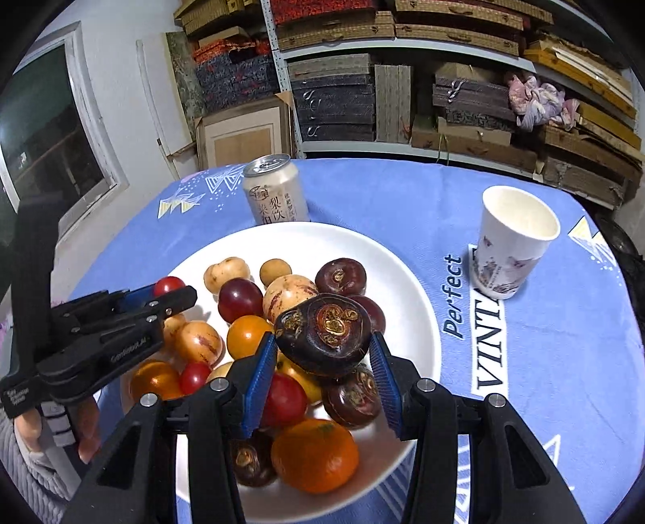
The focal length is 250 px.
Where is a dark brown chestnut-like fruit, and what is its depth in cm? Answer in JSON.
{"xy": [323, 335], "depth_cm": 10.9}
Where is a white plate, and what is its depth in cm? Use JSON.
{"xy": [307, 244], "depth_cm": 24.1}
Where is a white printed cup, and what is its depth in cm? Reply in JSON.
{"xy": [511, 228], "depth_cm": 13.6}
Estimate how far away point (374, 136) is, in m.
1.04
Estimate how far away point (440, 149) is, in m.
0.92
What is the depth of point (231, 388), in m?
0.07
